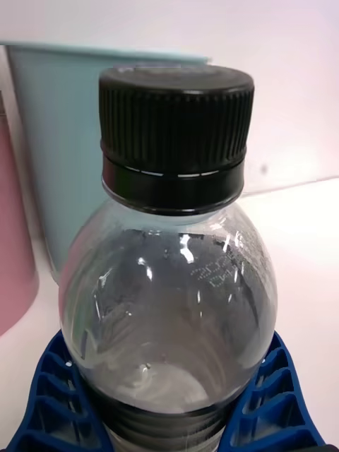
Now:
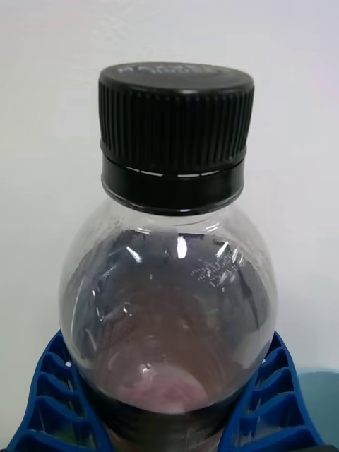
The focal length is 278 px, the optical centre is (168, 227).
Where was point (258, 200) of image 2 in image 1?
out of view
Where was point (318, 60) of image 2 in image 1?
out of view
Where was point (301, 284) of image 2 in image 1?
out of view
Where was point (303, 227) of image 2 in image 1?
out of view
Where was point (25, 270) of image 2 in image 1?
out of view
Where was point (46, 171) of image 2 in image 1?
out of view
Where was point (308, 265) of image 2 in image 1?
out of view
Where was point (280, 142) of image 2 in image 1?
out of view
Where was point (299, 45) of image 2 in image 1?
out of view
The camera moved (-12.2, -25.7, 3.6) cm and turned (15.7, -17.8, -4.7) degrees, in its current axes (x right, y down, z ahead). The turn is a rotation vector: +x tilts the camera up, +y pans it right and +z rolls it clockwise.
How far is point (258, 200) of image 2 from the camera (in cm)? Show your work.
Same point in image 1: out of view, so can't triangulate
Estimated depth ≈ 23.8 cm
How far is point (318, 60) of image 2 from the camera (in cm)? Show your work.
Same point in image 1: out of view, so can't triangulate
Estimated depth ≈ 21.1 cm
